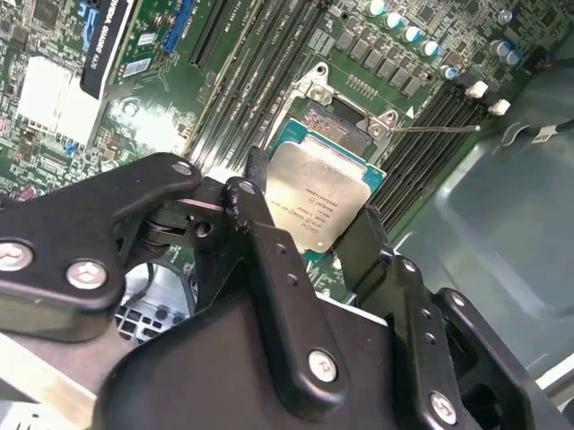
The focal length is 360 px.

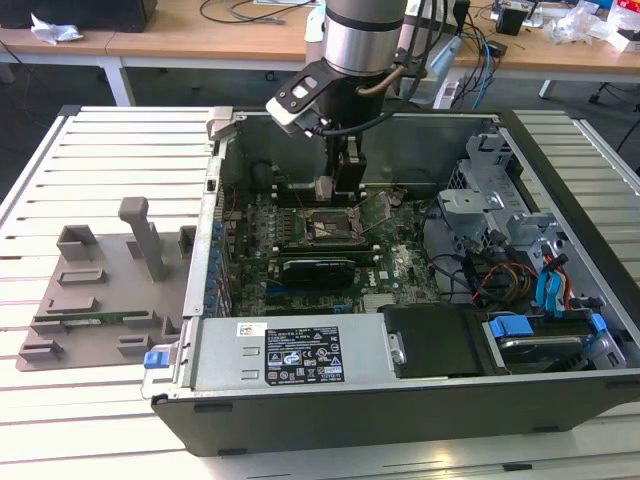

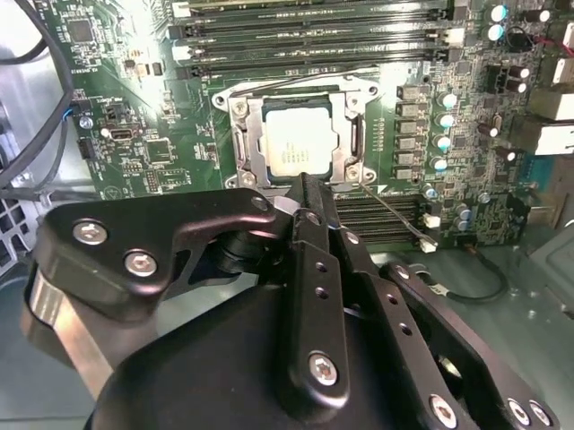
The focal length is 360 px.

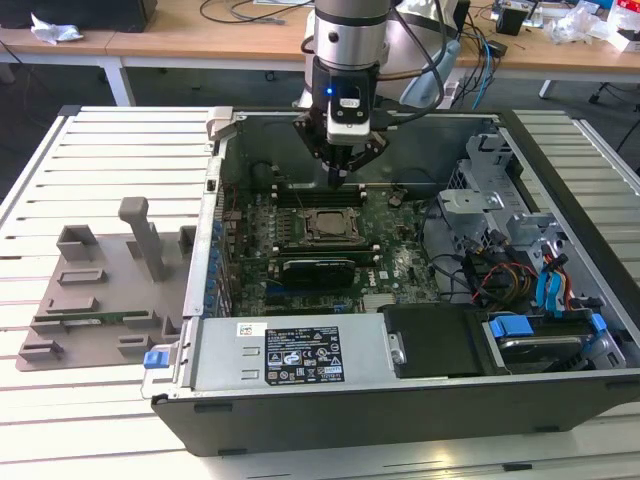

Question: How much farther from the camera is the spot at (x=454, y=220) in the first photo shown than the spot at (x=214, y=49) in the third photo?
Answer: 33 mm

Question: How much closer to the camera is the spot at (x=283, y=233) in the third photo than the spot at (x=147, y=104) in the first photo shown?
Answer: 114 mm

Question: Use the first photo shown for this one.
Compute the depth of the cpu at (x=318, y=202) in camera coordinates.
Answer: about 144 mm

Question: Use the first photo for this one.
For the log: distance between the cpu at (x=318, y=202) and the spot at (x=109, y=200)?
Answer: about 84 mm

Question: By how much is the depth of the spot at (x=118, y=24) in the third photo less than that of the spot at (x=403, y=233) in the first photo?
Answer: 75 mm

